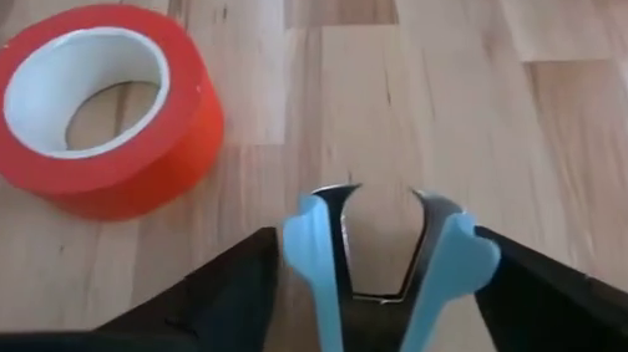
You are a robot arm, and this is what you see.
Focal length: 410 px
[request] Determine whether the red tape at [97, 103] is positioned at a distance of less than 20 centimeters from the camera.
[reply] Yes.
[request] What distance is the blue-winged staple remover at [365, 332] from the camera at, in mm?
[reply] 99
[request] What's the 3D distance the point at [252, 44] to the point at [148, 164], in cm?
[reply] 6.9
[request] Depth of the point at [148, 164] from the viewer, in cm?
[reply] 10.9
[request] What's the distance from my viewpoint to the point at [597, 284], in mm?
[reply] 68
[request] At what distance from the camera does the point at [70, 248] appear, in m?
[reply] 0.125
